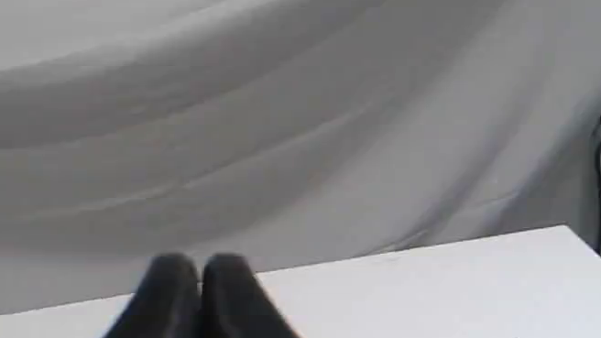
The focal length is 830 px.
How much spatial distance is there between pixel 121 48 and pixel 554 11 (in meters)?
0.581

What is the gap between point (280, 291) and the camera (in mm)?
668

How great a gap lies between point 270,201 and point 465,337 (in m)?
0.638

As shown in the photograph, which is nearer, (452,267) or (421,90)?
(452,267)

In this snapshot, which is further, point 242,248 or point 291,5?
point 242,248

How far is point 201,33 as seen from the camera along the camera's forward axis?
101.6 centimetres

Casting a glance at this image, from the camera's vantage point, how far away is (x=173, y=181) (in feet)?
3.767

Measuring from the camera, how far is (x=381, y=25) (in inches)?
42.54

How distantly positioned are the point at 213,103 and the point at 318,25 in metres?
0.169

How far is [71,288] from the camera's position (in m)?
1.194

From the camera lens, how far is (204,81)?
3.480ft

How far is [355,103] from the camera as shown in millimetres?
1136

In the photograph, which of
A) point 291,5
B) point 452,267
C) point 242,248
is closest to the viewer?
point 452,267

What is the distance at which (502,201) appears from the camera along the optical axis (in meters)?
1.233

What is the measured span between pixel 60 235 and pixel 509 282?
72.9 cm

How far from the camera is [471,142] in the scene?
1.183 m

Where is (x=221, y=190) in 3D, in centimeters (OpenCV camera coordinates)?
(-11.1, 3.1, 116.8)

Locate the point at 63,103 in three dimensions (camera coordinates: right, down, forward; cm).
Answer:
(-30.6, -8.5, 105.0)

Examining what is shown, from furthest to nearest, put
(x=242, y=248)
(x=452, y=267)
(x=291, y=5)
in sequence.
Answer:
(x=242, y=248) → (x=291, y=5) → (x=452, y=267)

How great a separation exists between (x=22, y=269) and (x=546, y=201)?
76.5cm

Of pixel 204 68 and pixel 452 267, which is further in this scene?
pixel 204 68

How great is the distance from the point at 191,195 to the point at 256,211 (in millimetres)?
99

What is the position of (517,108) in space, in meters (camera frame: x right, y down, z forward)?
(0.295, -0.085, 1.190)
